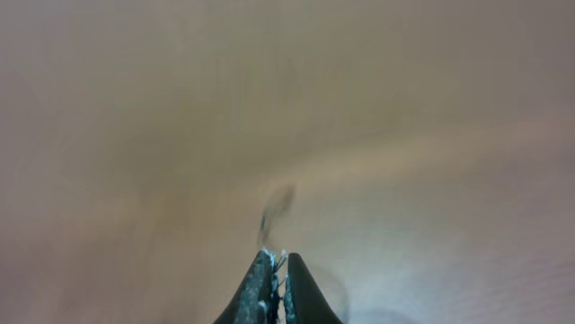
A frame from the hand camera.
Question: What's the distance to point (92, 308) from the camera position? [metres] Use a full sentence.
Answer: Seen from the camera, point (92, 308) lies at a depth of 0.514 m.

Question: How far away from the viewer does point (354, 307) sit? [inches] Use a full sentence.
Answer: The range from the camera to point (354, 307) is 16.6 in.

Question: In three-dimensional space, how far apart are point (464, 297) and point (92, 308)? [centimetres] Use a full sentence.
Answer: As the crow flies, point (464, 297) to point (92, 308) is 60.5 cm.

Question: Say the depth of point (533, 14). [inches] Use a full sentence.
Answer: The camera is separated from point (533, 14) by 16.5 in.

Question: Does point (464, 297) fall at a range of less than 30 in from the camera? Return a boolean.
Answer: True

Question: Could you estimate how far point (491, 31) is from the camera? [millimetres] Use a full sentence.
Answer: The estimated depth of point (491, 31) from the camera is 429 mm.

